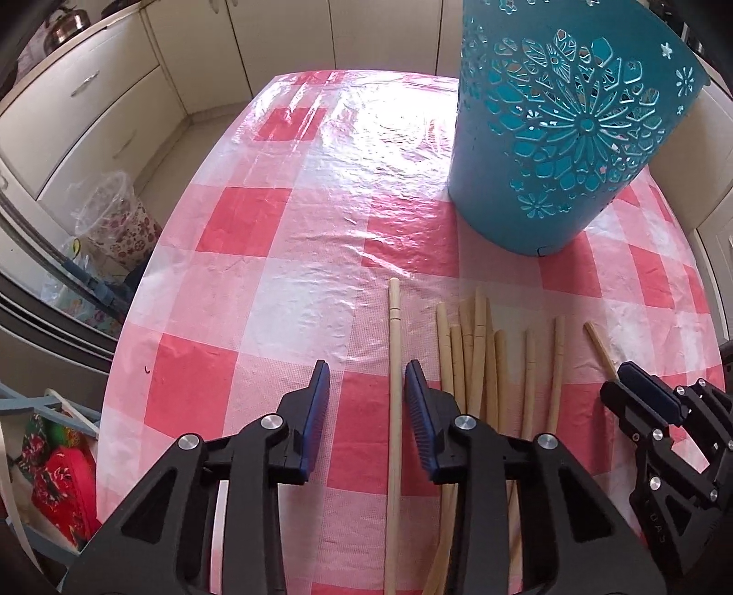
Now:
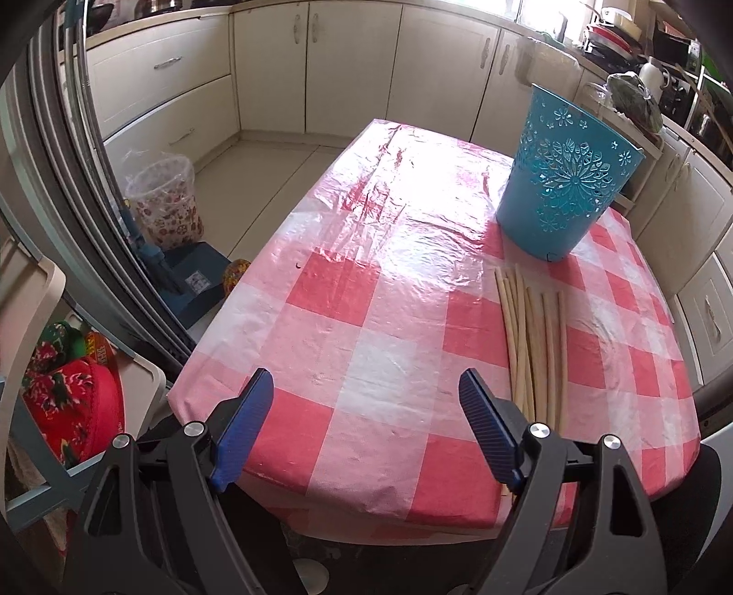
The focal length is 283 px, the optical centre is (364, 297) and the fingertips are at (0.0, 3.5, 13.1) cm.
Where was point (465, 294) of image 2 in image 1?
[373, 379]
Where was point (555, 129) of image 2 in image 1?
[523, 14]
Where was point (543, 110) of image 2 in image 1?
out of view
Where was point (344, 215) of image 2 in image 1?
[199, 261]
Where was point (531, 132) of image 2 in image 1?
[474, 31]
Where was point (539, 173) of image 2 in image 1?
[504, 112]
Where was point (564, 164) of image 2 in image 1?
[558, 89]
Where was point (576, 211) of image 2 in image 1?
[589, 183]
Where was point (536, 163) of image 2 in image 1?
[494, 92]
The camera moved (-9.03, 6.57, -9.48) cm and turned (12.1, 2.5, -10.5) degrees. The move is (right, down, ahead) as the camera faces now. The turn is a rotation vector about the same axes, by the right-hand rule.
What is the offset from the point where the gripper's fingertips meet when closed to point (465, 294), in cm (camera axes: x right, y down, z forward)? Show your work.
Match in image 1: (373, 379)
Lens distortion: small
Corrected for the turn = (373, 379) rotated by (-12.1, -2.5, 10.5) degrees = (339, 448)
Disparity in y = 448 - 294 = 154 px
Pixels from centre = 448 - 297 = 151 px
Depth = (focal length * move down - pixels from centre * move ahead) / disparity = (283 * 6.57 - 151 * (-9.48)) / 154 = (1859.31 - (-1431.48)) / 154 = 3290.79 / 154 = 21.4 cm
Right of the camera ~ 8.0 cm
Down from the camera ~ -0.2 cm
From the fingertips = (right, down, depth) - fingertips = (8.0, -0.2, 21.4) - (0.0, 3.5, 13.1) = (8.0, -3.7, 8.3) cm
Between the fingers? no
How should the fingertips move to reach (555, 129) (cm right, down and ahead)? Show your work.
Match in image 1: (523, 14)
Lens distortion: too large to triangulate
Depth ~ 15.9 cm
Right of the camera ~ 15.6 cm
Down from the camera ~ -13.7 cm
From the fingertips = (right, down, depth) - fingertips = (15.6, -13.7, 15.9) - (0.0, 3.5, 13.1) = (15.6, -17.2, 2.8) cm
Between the fingers? no
